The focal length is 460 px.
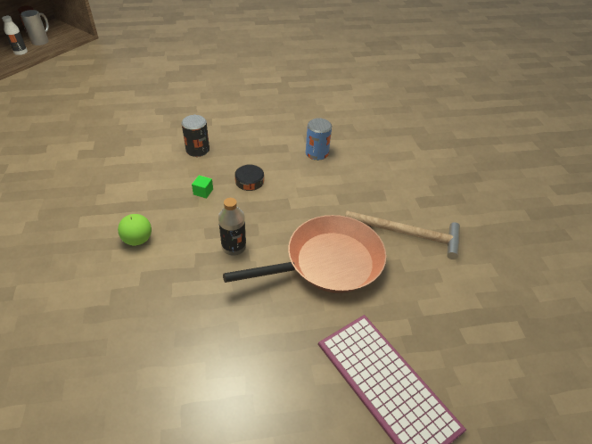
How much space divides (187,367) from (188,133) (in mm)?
704

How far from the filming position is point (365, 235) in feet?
3.884

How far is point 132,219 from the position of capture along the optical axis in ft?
3.673

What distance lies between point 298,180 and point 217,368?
0.623 metres

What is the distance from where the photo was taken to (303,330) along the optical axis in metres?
1.013

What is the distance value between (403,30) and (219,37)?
83.1cm

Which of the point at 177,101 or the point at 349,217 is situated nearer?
the point at 349,217

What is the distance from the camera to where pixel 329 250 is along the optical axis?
1173 mm

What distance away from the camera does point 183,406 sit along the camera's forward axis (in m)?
0.885

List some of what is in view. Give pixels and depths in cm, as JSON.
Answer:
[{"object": "hammer", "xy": [415, 231], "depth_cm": 120.7}, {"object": "can", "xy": [249, 177], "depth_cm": 130.6}, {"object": "pan", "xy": [329, 255], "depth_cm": 116.1}]

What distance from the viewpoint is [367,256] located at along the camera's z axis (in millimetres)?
1164

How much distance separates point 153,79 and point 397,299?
1.238 m

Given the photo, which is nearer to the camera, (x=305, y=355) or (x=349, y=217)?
(x=305, y=355)

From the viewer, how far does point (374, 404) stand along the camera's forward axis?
88.9 cm

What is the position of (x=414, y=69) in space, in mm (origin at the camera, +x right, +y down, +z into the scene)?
(474, -610, 1852)

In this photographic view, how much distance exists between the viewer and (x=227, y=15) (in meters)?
2.143

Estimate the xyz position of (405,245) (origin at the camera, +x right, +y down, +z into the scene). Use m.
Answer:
(0.286, 0.062, 1.201)

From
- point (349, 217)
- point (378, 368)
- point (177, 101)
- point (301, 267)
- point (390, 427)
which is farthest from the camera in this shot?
point (177, 101)
